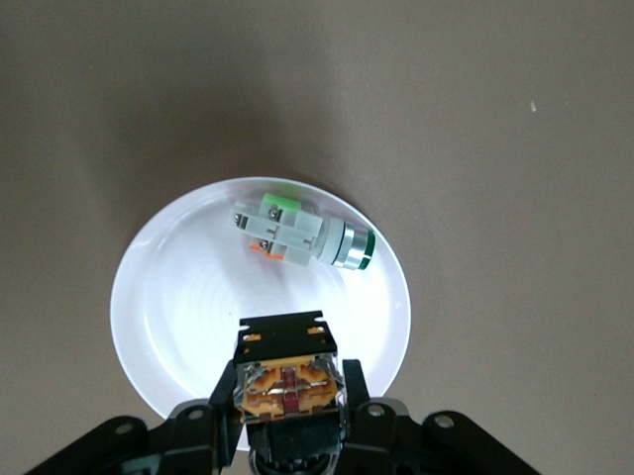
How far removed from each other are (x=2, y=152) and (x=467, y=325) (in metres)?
0.309

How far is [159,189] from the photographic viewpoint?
0.755ft

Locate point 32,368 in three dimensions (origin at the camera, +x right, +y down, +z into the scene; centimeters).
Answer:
(-19.1, 8.6, 25.2)

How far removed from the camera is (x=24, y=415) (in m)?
0.260

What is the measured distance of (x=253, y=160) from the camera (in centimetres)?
23.0

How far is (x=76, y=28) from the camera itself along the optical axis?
20.7 cm

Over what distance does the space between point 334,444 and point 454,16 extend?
0.746 ft

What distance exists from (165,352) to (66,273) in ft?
0.261

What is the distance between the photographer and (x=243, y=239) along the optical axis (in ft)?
0.779

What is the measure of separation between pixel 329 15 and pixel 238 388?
0.648 feet

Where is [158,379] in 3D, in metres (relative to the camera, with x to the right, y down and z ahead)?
(-0.106, 0.093, 0.251)

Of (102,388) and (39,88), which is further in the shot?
(102,388)

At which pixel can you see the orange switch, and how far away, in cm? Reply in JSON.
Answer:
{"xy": [285, 381], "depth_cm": 12.6}

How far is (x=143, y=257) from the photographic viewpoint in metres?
0.230

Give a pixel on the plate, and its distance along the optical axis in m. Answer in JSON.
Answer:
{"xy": [169, 297], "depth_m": 0.245}

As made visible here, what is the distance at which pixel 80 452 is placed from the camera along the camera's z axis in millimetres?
97

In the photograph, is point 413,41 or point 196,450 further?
point 413,41

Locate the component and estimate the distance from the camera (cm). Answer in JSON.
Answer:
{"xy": [297, 232], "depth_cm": 20.4}

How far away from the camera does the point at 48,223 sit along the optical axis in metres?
0.230

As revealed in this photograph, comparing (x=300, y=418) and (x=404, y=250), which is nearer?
(x=300, y=418)
